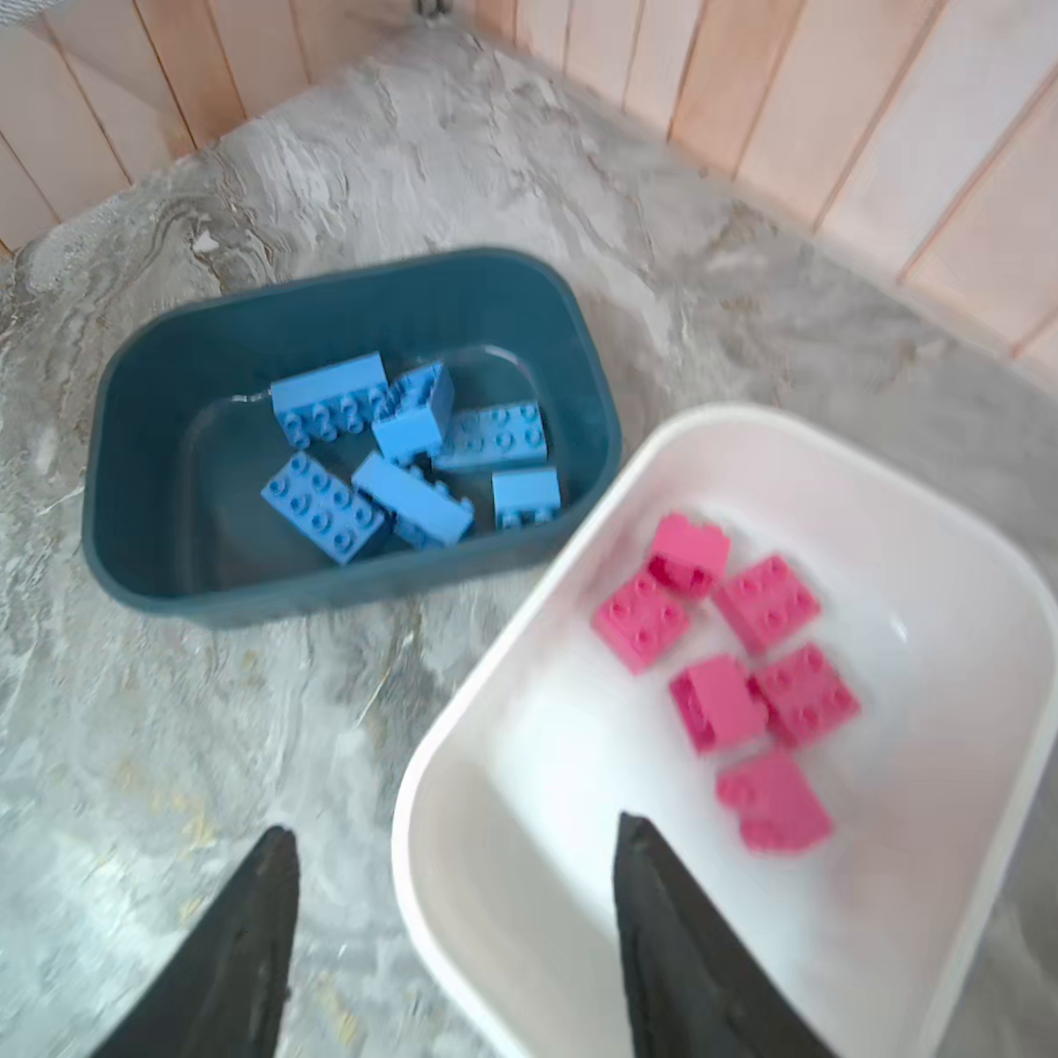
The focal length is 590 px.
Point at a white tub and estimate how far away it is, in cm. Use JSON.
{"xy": [553, 747], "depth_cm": 26.7}
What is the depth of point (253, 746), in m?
0.280
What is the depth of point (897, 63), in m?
0.336
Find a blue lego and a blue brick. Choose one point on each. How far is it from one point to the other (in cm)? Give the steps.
Blue lego: pixel (306, 494), depth ≈ 30.9 cm
Blue brick: pixel (524, 490), depth ≈ 28.7 cm
Difference across the image ≈ 11.1 cm
Depth difference = 30.9 - 28.7 = 2.2 cm
Distance = √(difference across the image² + depth difference²) = √(11.1² + 2.2²) = 11.3 cm
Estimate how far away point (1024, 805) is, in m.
0.188
